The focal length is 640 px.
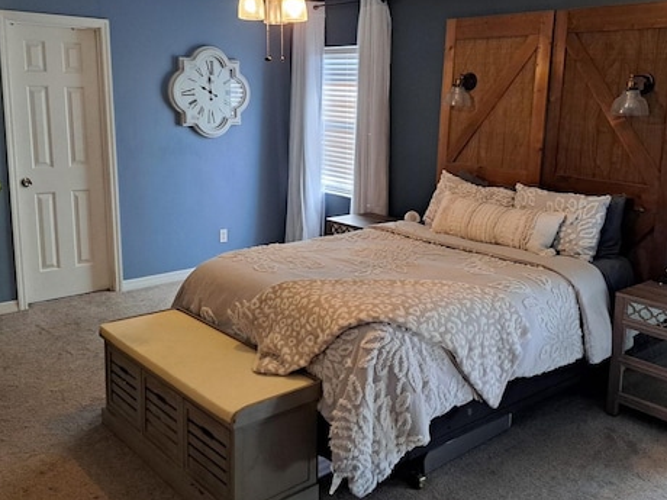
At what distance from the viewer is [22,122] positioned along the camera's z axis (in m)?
4.65

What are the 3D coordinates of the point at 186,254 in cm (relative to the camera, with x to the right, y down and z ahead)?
(-127, 3, 566)

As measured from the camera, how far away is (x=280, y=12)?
2908 millimetres

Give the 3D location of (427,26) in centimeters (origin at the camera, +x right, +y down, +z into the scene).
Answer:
(70, -168, 472)

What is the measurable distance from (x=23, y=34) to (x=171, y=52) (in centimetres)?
108

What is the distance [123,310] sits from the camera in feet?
15.8

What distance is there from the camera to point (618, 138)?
3641 mm

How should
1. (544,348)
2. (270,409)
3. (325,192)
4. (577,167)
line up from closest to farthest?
(270,409)
(544,348)
(577,167)
(325,192)

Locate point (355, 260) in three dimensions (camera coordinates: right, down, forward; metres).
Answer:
(0.12, 0.05, 3.47)

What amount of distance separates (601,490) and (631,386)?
0.75 meters

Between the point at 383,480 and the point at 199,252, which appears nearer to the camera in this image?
the point at 383,480

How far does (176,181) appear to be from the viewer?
5.46 m

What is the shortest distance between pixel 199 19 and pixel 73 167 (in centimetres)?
158

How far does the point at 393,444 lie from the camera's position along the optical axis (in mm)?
2469

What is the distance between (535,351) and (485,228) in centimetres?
107

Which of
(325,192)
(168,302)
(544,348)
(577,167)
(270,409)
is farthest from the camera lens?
(325,192)

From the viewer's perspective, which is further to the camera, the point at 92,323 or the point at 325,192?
the point at 325,192

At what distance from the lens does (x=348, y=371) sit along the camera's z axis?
8.01 ft

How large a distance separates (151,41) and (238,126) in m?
1.04

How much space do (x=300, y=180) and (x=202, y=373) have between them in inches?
133

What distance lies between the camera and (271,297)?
2.85 m

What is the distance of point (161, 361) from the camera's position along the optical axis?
2773 millimetres

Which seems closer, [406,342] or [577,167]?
[406,342]
